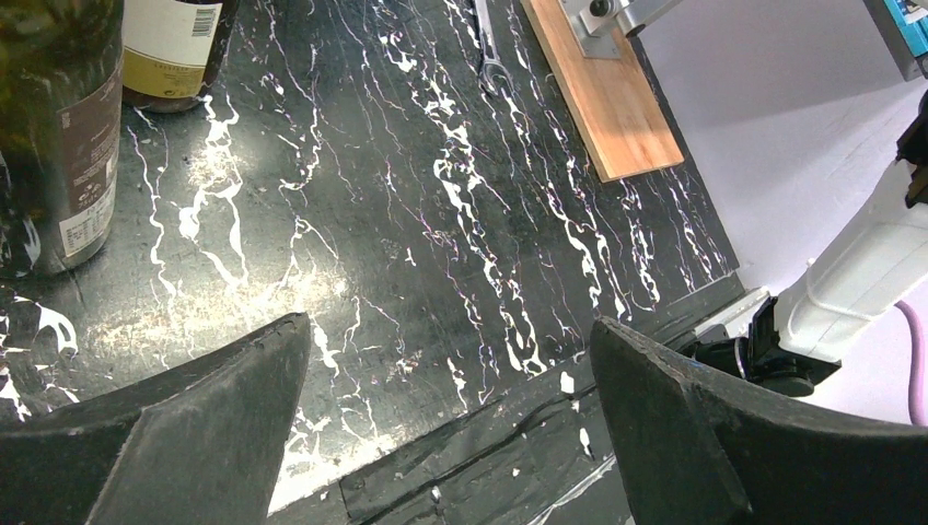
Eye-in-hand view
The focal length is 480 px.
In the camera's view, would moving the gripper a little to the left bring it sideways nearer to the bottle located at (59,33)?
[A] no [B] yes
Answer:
B
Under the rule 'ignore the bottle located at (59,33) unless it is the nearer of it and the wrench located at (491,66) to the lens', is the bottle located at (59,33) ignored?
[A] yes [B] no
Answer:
B
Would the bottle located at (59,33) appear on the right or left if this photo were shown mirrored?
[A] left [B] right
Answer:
B
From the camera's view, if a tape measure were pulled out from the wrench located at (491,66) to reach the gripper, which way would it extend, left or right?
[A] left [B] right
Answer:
A
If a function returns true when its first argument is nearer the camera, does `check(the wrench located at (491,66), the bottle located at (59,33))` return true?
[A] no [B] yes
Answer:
A
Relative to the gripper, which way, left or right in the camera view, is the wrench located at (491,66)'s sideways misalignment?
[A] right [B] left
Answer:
A
